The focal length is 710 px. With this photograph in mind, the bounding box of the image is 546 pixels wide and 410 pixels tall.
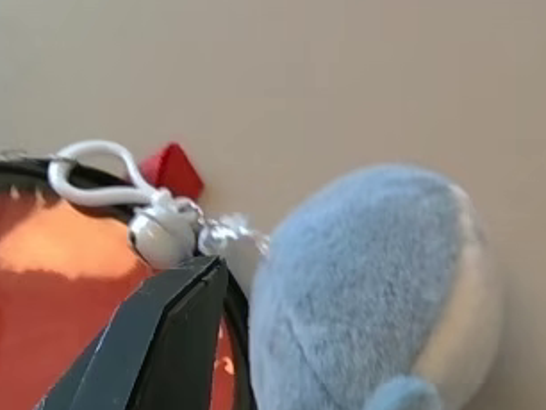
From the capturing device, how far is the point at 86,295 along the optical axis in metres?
0.231

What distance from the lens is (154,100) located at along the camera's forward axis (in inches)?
10.91

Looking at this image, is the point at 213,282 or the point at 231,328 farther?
the point at 231,328

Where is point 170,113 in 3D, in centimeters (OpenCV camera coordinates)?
(-3.8, -3.4, 27.4)

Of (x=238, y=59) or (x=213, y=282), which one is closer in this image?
(x=213, y=282)

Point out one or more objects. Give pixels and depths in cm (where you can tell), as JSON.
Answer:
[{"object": "grey plush charm", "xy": [364, 339]}, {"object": "white clasp", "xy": [106, 179], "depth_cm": 24.4}]

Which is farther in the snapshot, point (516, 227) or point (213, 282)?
point (516, 227)

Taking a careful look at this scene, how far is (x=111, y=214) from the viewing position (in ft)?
0.780

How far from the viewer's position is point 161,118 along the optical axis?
27.3cm

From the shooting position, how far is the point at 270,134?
269 mm

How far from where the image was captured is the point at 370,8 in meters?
0.305

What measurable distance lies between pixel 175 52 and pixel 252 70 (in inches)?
1.24

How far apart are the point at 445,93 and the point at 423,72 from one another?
0.013m

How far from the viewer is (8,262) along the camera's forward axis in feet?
0.786

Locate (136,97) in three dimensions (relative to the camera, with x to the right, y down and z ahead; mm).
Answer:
(-51, -41, 278)

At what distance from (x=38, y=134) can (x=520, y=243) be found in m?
0.179

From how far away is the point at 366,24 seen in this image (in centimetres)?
29.9

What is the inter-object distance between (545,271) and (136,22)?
189 millimetres
